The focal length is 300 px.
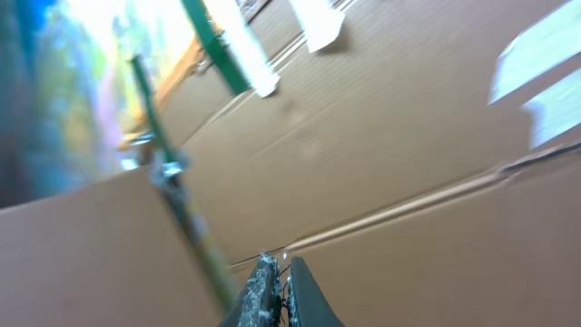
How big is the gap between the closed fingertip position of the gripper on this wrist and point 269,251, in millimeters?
559

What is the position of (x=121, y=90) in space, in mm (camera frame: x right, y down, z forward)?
(-428, -183, 751)

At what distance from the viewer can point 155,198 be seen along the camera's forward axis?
2.161ft

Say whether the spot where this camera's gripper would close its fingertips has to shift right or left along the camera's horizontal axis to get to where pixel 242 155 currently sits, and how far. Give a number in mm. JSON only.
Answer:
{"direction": "left", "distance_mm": 90}

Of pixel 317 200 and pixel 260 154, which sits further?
pixel 260 154

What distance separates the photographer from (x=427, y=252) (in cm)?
44.5

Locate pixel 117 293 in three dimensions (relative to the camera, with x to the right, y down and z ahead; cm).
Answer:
(-30.9, 23.9, 52.9)

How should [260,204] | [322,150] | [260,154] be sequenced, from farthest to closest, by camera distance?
[260,204] > [260,154] > [322,150]

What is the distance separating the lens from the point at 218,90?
57.4cm

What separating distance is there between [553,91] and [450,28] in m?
0.13

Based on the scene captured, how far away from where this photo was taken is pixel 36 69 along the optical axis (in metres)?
1.00

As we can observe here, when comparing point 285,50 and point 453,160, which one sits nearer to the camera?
point 453,160

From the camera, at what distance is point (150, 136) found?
743mm

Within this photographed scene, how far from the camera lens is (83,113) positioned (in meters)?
0.91

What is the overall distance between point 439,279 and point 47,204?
66.4cm

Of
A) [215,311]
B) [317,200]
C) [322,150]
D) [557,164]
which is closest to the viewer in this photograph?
[557,164]

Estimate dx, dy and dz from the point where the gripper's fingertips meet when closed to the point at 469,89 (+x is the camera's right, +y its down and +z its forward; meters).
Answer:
(0.222, -0.123, 0.262)

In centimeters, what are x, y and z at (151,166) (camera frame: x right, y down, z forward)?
(-31.9, 1.1, 68.4)

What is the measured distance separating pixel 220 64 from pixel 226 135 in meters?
0.14

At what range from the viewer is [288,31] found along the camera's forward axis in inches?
18.14

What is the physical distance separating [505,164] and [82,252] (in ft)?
2.20

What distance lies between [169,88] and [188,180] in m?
0.22

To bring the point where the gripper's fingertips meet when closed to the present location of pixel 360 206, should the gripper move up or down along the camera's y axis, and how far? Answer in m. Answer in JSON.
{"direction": "down", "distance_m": 0.038}

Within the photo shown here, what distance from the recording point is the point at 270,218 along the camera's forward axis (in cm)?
60.1

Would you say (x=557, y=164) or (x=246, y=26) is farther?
(x=246, y=26)

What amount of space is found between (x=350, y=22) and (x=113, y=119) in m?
0.70

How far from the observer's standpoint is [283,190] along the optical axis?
1.835ft
